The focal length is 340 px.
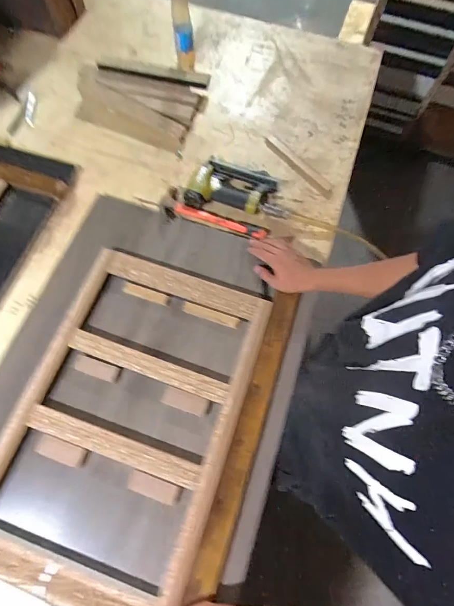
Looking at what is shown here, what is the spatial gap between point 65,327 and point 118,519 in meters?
0.345

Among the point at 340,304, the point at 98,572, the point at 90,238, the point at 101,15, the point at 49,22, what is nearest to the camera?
the point at 98,572

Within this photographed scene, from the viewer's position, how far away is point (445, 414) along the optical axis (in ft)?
0.739

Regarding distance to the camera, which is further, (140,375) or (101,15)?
(101,15)

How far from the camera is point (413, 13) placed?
53.62 inches

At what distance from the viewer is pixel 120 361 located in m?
0.642

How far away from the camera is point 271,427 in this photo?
614 mm

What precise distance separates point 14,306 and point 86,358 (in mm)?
210

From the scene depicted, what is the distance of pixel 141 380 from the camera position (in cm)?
63.6

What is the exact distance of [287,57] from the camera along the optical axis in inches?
40.42

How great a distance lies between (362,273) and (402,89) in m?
1.509

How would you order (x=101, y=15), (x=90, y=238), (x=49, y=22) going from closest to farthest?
(x=90, y=238), (x=49, y=22), (x=101, y=15)

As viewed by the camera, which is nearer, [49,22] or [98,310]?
[98,310]

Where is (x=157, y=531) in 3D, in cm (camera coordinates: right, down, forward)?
(-11.5, 37.7, 57.5)

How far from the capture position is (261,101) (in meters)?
0.956

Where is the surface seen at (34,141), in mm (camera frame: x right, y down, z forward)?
(-485, -406, 852)

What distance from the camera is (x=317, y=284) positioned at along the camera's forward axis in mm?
638

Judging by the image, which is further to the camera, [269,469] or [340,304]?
[340,304]

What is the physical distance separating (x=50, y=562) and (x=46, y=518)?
6.1 cm

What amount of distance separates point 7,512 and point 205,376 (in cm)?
38.1

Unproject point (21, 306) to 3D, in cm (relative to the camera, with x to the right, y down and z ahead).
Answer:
(-42.5, 0.7, 70.7)

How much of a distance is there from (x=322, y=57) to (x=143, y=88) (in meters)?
0.534

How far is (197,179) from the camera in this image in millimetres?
788
